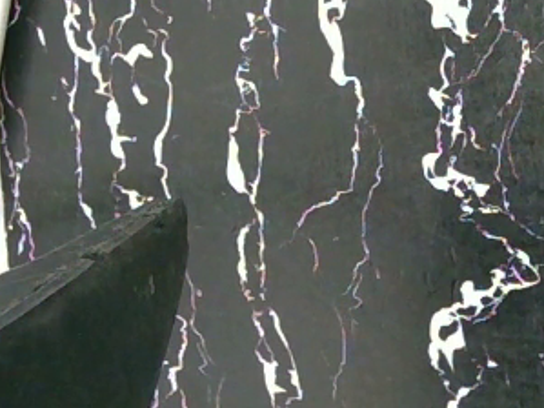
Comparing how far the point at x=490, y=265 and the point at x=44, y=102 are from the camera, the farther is the point at x=44, y=102.
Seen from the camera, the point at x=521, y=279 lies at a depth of 13 in.
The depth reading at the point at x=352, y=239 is 14 in.
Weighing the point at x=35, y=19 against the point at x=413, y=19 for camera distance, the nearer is the point at x=413, y=19.
